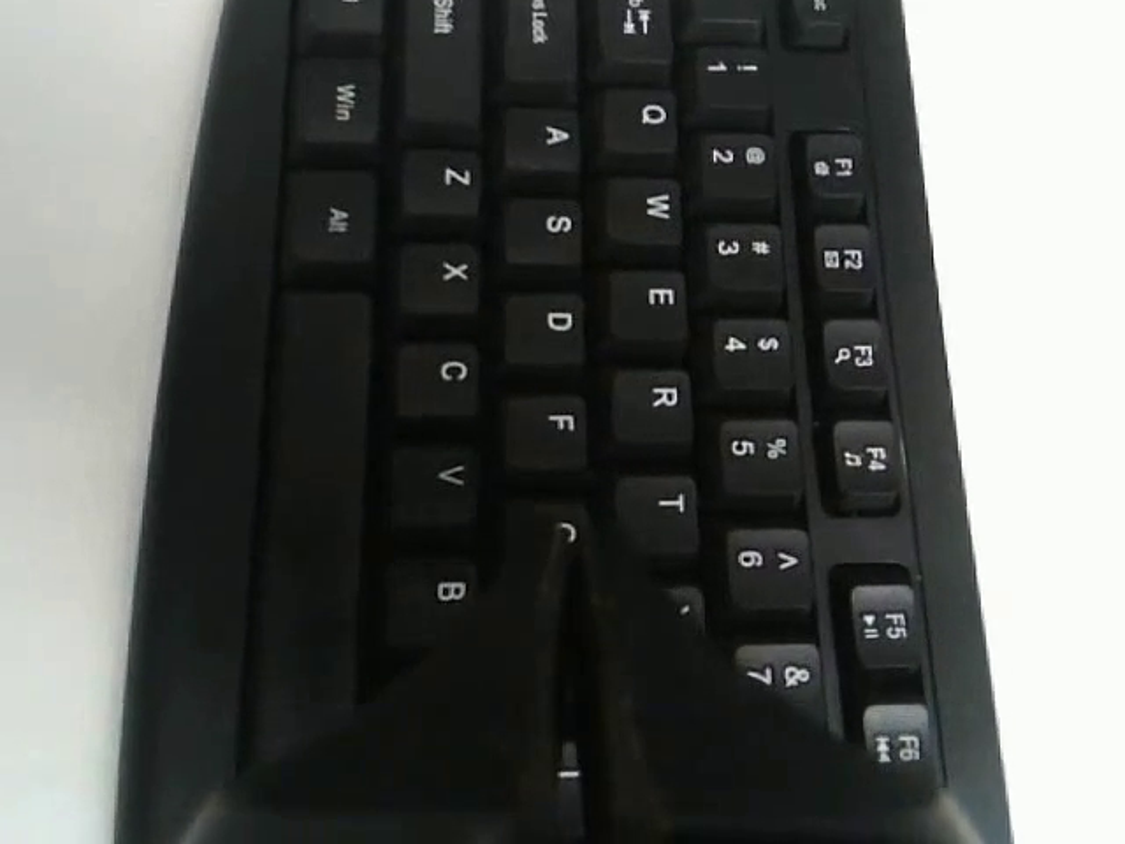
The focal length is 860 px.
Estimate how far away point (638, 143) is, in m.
0.166
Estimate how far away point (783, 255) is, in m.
0.162
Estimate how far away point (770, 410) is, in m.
0.157
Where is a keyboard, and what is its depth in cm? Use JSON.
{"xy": [575, 262], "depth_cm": 15.8}
